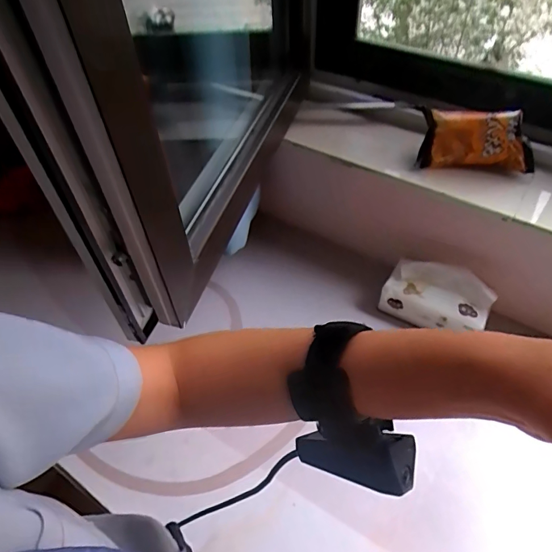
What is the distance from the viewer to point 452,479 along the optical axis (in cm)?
55.1

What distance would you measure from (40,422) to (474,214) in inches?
23.07

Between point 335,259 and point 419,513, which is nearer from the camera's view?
point 419,513

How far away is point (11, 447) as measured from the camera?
0.638 feet

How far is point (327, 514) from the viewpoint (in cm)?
52.3

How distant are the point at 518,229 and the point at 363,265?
31.5cm

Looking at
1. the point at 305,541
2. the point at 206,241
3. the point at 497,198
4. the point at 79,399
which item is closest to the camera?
the point at 79,399

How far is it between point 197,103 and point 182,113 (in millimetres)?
36

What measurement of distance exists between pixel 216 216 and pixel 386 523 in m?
0.561

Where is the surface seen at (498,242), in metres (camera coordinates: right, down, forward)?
(0.309, -0.047, 0.598)

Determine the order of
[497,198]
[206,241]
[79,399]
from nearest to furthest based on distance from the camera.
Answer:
[79,399]
[497,198]
[206,241]

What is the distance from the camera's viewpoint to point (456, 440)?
1.884 ft

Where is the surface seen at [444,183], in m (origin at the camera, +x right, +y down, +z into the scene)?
(0.251, -0.138, 0.638)

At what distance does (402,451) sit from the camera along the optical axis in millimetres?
252

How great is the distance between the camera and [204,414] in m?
0.278

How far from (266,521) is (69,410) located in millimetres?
395

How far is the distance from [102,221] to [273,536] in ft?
1.361

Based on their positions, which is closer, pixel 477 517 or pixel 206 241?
pixel 477 517

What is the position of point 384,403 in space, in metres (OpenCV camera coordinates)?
(0.058, 0.068, 0.229)

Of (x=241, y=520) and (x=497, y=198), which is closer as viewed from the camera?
(x=241, y=520)

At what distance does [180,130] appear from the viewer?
841 millimetres

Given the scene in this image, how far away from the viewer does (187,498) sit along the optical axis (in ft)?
1.809

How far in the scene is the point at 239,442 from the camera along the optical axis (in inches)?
23.30
